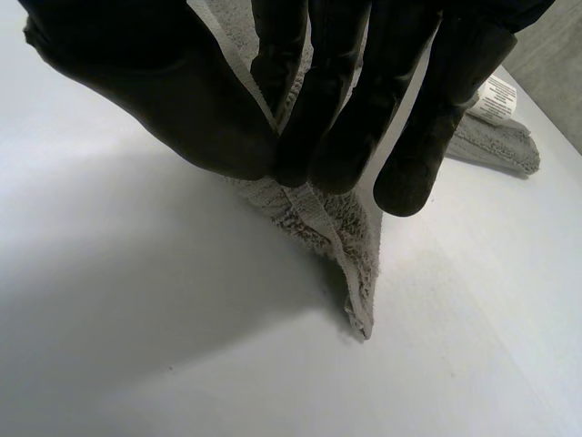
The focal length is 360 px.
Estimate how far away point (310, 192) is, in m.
0.14
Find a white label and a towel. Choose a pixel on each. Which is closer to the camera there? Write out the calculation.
White label: at (496, 105), depth ≈ 31.1 cm
Towel: at (338, 227), depth ≈ 14.8 cm
Compare the depths: 14.8 < 31.1
Answer: towel
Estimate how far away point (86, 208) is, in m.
0.12
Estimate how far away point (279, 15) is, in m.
0.13
